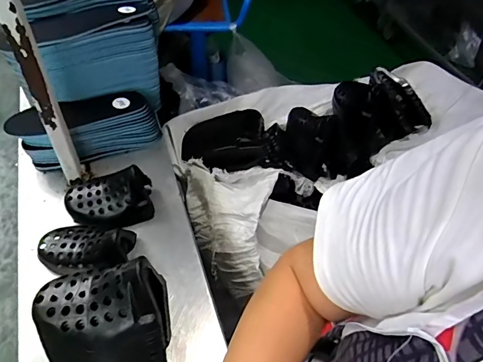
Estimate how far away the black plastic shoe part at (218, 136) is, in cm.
82.6
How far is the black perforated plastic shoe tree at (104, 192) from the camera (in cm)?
57.7
